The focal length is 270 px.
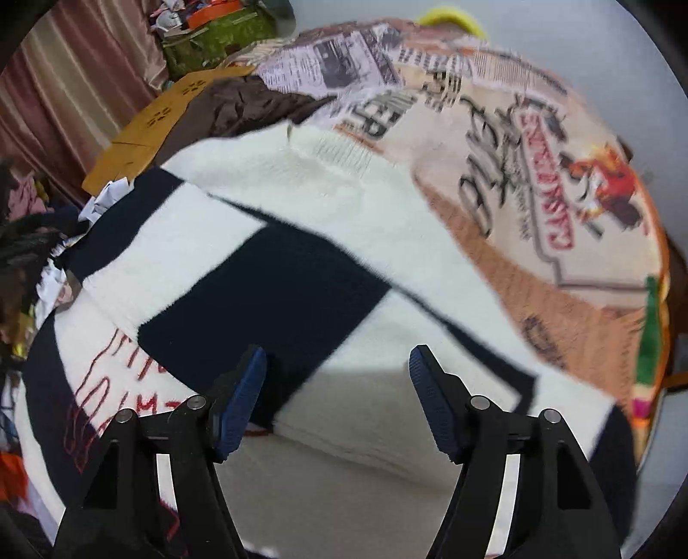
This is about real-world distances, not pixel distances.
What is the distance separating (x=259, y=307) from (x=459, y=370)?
12.5cm

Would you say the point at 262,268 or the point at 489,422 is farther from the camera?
the point at 262,268

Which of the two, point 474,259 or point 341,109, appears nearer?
point 474,259

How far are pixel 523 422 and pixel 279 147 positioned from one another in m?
0.25

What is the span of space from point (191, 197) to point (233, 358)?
0.464ft

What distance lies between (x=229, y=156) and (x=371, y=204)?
134 mm

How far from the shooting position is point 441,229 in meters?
0.20

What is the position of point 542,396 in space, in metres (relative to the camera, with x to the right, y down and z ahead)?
(0.147, 0.080, 0.134)

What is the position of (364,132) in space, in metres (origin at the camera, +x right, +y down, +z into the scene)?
(0.026, -0.142, 0.217)

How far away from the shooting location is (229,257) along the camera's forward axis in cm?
16.4

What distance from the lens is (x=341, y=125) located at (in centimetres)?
21.8

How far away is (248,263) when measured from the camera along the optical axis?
16.6cm

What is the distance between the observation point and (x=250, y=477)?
10.7cm

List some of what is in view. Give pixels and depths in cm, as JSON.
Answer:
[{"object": "sweater", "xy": [301, 293], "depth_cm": 16.2}]

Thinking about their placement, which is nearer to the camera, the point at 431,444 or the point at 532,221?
the point at 431,444

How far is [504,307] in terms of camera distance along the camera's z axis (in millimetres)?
208

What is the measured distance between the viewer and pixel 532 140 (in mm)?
278

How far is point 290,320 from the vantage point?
15.1 centimetres
